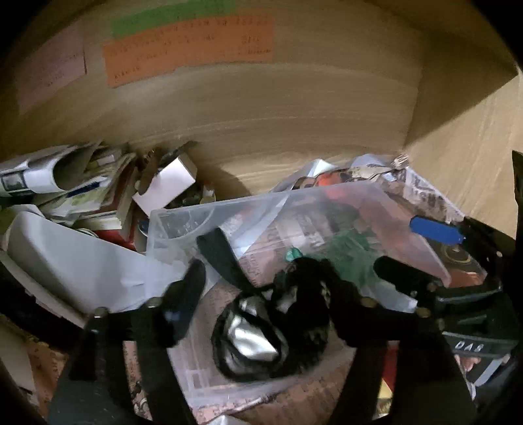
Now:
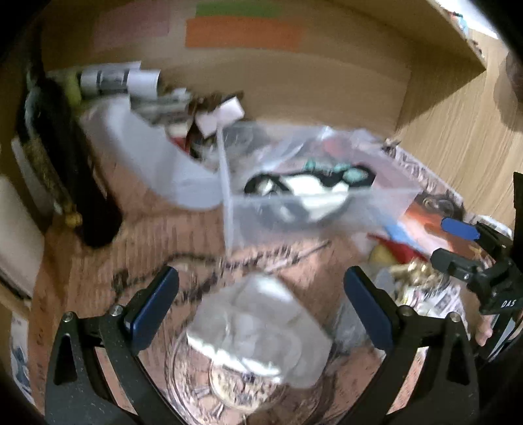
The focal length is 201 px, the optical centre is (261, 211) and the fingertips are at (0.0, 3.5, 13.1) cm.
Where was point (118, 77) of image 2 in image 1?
[17, 180]
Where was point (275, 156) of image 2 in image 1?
[250, 226]
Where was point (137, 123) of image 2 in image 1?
[57, 231]
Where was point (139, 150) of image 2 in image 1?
[70, 264]
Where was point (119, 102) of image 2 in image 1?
[30, 209]
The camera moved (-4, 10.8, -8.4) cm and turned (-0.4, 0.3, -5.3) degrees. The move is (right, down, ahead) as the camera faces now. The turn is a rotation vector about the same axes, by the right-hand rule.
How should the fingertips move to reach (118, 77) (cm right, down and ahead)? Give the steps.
Match in image 1: (17, 180)
Lens distortion: too large to triangulate
Depth by eye ≈ 14.9 cm
Right of the camera ≈ -16.8 cm
Down from the camera ≈ -15.7 cm
Offset = (right, down, depth) - fingertips = (-16.8, -15.7, 14.9) - (0.0, 3.5, 13.1) = (-16.8, -19.2, 1.8) cm
Between the fingers? no
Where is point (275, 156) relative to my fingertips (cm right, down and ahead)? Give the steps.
Match in image 1: (250, 226)
Lens distortion: small
Corrected for the turn = (250, 226) rotated by (0.4, -0.3, 5.3) degrees = (248, 223)
Parallax in y = 223 - 156 = 67 px
Pixels from centre = 223 - 211 = 12 px
Depth = (focal length · move down - pixels from centre · move ahead) / parallax = (201 · 10.8 - 12 · (-8.4)) / 67 = (2170.8 - (-100.8)) / 67 = 2271.6 / 67 = 33.9 cm
Right of the camera ≈ 2.4 cm
Down from the camera ≈ -9.5 cm
Offset = (right, down, depth) - fingertips = (2.4, -9.5, 33.9) - (0.0, 3.5, 13.1) = (2.4, -13.0, 20.8) cm
Between the fingers? no
